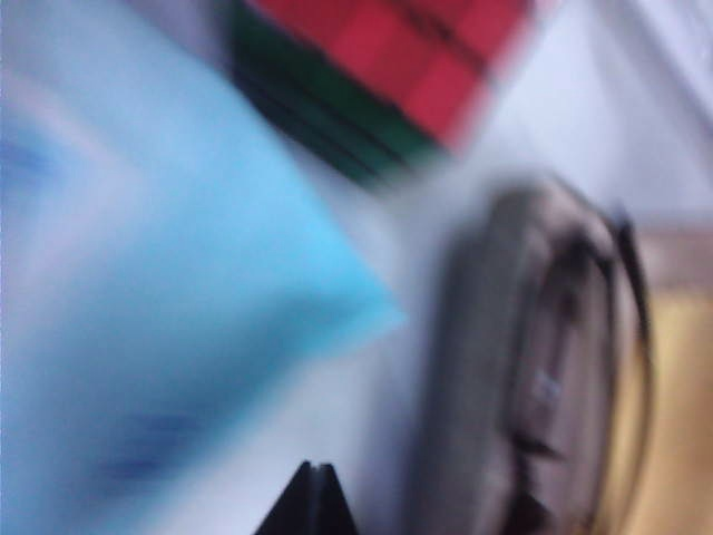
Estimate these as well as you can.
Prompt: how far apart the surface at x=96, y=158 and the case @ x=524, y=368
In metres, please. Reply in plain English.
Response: Roughly 0.111 m.

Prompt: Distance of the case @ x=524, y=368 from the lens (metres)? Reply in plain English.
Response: Estimated at 0.133 m.

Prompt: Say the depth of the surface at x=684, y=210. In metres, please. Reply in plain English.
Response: Maybe 0.185 m.

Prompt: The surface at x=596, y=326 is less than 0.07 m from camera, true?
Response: Nope

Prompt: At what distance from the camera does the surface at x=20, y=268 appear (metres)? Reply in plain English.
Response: It's 0.097 m away.

